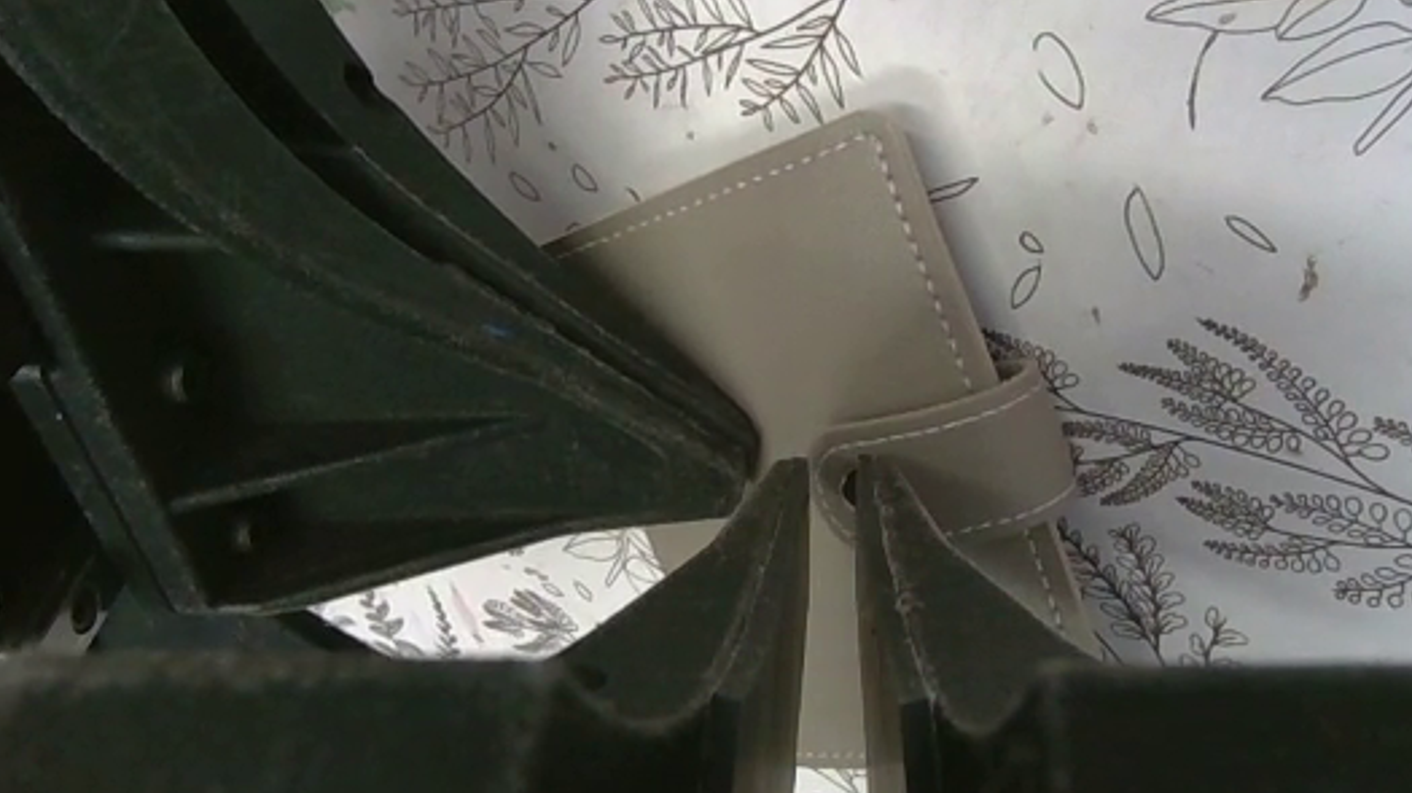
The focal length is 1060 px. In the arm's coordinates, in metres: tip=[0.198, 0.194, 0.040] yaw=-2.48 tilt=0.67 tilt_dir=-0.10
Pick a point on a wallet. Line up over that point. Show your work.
Wallet: at (800, 272)
Spot straight below the gripper: (864, 453)
Error right in the picture: about -0.013 m
Error up in the picture: about 0.024 m
Picture right, in the arm's axes = (cos(yaw), sin(yaw)) = (cos(-2.48), sin(-2.48)) = (-0.789, -0.614)
Picture up, in the arm's axes = (-sin(yaw), cos(yaw)) = (0.614, -0.789)
Move = error right * picture right + error up * picture up = -0.013 * (-0.789, -0.614) + 0.024 * (0.614, -0.789) = (0.025, -0.011) m
Goal = tip + move = (0.198, 0.194) + (0.025, -0.011) = (0.223, 0.183) m
Distance to move = sqrt(0.025^2 + (-0.011)^2) = 0.027 m
Lined up to begin with (within 0.02 m)? 0.027 >= 0.02, so no
